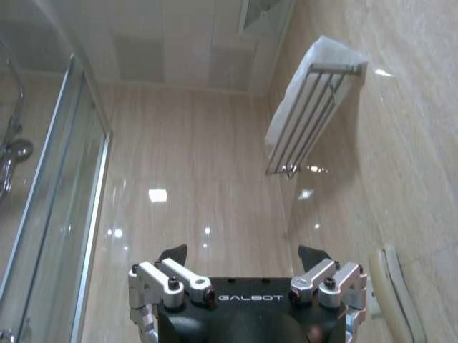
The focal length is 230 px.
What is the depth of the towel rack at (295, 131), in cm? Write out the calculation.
True size: about 54.4 cm
Opposite edges: (269, 174), (338, 64)
Apparent size = sqrt((338 - 269)^2 + (174 - 64)^2) = 130 px
Depth = focal length * true size / apparent size = 230 * 54.4 / 130 = 96.2 cm
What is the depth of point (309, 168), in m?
1.186
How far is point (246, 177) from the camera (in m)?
1.532
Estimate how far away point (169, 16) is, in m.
1.373
